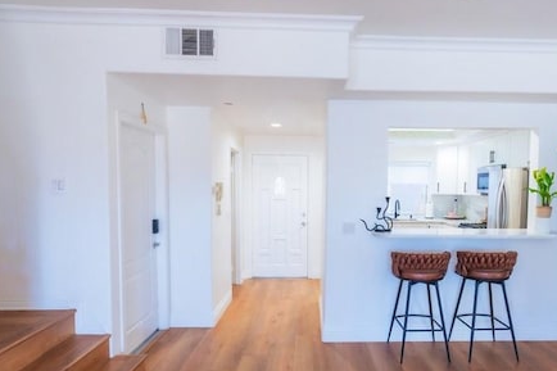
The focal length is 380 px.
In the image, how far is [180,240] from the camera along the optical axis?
4.08 metres

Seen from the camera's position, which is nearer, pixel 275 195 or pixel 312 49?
pixel 312 49

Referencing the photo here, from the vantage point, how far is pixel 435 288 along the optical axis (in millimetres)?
3424

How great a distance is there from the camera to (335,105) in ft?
11.8

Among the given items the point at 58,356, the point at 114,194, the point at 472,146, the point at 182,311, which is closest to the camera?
the point at 58,356

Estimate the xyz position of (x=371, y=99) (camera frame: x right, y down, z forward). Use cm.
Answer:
(86, -78, 351)

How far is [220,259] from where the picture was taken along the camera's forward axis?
4535mm

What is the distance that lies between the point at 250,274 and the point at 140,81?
3861 millimetres

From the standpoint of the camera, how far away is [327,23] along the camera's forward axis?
9.25 ft

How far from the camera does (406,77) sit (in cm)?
314

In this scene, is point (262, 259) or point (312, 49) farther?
point (262, 259)

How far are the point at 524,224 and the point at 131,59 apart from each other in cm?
469

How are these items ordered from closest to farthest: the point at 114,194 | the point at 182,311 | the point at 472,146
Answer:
the point at 114,194 < the point at 182,311 < the point at 472,146

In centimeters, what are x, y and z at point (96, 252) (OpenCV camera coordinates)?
(-130, 50, 295)

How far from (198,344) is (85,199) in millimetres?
1630

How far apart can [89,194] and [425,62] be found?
110 inches

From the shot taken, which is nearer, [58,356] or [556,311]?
[58,356]

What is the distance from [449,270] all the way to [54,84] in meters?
3.57

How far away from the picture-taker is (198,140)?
13.4 feet

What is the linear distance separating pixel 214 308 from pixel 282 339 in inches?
35.9

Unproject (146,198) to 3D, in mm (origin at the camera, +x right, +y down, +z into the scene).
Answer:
(-1203, 132, 3758)

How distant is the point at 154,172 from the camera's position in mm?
3936

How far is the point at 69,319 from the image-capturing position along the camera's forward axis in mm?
2882
